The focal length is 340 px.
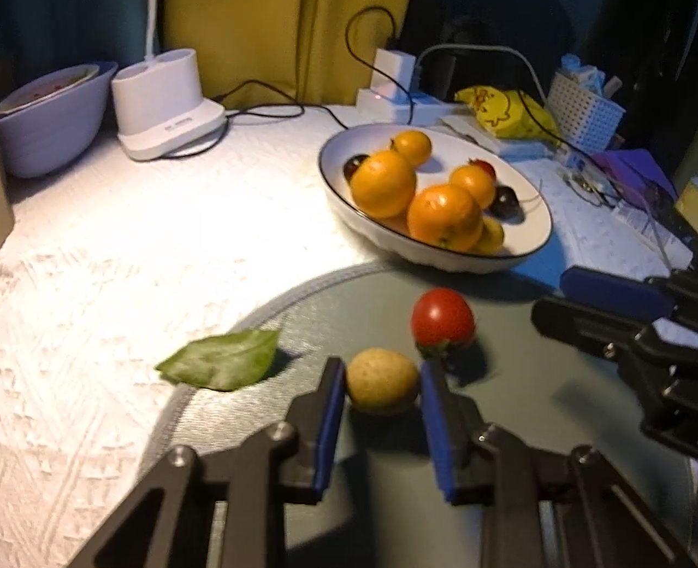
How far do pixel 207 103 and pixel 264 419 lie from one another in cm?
30.9

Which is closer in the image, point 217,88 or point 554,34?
point 217,88

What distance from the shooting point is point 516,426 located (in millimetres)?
132

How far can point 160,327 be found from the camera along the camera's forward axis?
14.5 centimetres

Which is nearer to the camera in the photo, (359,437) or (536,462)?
(536,462)

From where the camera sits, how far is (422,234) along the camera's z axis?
18.0cm

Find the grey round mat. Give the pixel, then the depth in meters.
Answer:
(520, 414), 0.137 meters

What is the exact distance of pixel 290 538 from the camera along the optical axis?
9.4cm

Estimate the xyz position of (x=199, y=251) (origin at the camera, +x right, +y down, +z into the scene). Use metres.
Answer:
(-0.088, -0.019, 0.181)

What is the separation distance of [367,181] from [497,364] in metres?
0.124

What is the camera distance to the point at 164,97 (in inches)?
9.57

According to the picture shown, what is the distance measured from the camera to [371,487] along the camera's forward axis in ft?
0.364

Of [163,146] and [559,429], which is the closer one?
[559,429]

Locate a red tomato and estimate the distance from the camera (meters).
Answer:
[442,318], 0.139 meters

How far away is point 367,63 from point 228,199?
25.1 centimetres

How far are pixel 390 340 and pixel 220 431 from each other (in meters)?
0.089

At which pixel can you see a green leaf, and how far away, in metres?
(222,359), 0.136 metres

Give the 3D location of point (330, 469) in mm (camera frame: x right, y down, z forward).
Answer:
(-6, 48, 77)

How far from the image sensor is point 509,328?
0.172 meters

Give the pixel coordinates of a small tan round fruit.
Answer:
(382, 381)

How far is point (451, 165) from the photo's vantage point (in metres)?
0.282
